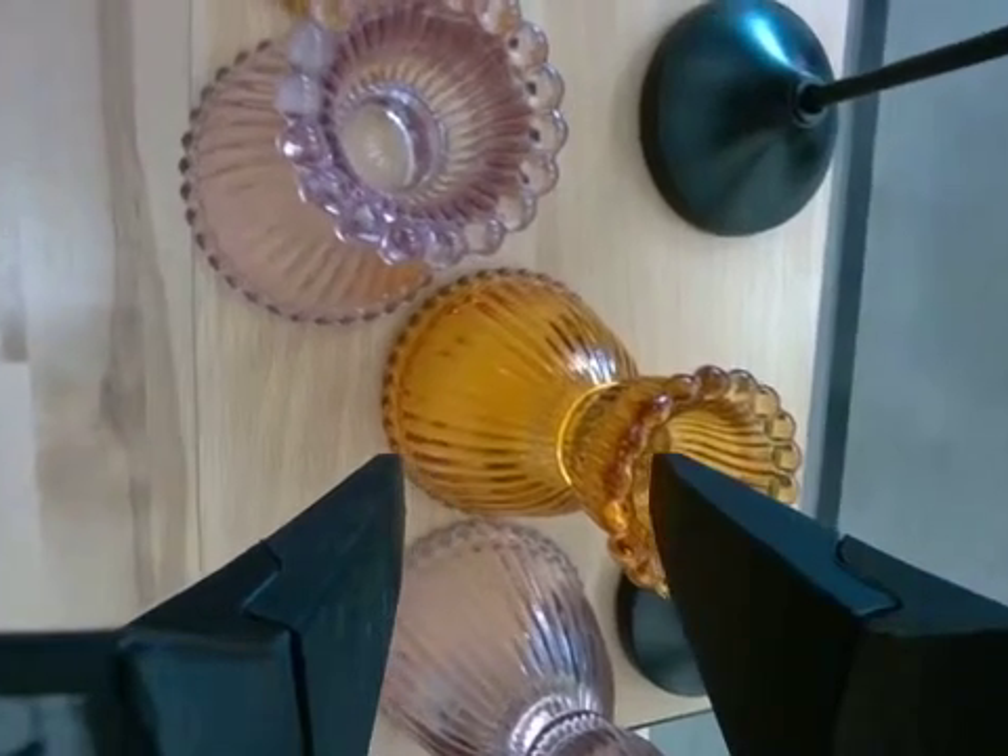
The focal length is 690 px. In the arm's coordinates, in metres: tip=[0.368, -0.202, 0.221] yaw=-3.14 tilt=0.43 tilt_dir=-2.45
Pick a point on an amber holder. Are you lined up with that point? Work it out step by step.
Amber holder: at (502, 400)
Spot straight below the gripper: (439, 433)
Error right in the image ≈ 0.010 m
Error up in the image ≈ 0.010 m
Image right, in the arm's axes = (cos(yaw), sin(yaw)) = (cos(-3.14), sin(-3.14)) = (-1.000, -0.002)
Image up, in the arm's axes = (-sin(yaw), cos(yaw)) = (0.002, -1.000)
Move = error right × image right + error up × image up = 0.010 × (-1.000, -0.002) + 0.010 × (0.002, -1.000) = (-0.010, -0.010) m
Goal = tip + move = (0.368, -0.202) + (-0.010, -0.010) = (0.358, -0.212) m
Distance to move = √((-0.010)² + (-0.010)²) = 0.014 m
Lined up (within 0.02 m)? 0.014 < 0.02, so yes
